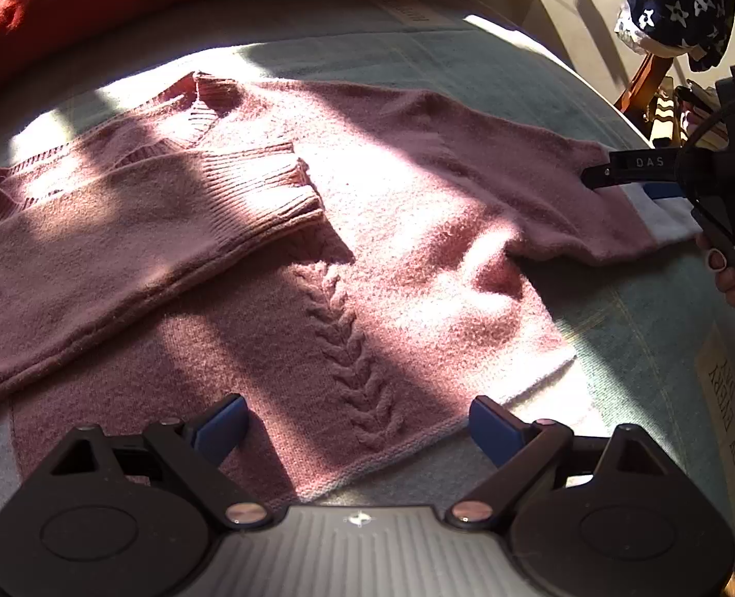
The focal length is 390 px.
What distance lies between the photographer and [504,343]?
0.181m

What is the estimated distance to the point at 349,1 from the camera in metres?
0.376

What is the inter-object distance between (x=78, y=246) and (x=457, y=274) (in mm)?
204

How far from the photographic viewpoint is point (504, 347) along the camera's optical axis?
0.181m

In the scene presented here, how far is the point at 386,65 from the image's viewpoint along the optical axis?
0.305 m

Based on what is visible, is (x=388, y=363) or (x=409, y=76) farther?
(x=409, y=76)

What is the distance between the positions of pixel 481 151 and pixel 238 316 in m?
0.199

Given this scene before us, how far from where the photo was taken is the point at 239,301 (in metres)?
0.167

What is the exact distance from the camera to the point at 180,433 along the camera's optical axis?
9.8 cm

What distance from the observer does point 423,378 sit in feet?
0.538

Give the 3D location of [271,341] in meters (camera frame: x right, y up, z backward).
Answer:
(-0.041, -0.018, -0.161)

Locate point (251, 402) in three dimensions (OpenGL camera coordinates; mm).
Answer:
(-47, -42, -147)

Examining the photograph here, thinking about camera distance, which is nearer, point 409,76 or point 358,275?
point 358,275

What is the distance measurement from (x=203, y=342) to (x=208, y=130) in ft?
0.472

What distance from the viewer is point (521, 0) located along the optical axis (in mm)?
1227

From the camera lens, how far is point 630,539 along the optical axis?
0.044m

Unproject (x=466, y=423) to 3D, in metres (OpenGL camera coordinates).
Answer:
(0.043, -0.053, -0.157)

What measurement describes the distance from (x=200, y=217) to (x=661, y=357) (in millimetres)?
305

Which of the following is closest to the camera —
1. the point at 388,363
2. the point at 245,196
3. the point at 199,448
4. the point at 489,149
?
the point at 199,448

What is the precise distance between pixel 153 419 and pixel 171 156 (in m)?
0.146

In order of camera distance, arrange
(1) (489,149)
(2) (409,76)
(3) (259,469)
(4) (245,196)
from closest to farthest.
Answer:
1. (3) (259,469)
2. (4) (245,196)
3. (1) (489,149)
4. (2) (409,76)

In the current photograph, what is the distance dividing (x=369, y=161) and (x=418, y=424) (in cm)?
15.0

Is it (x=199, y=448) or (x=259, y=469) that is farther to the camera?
(x=259, y=469)
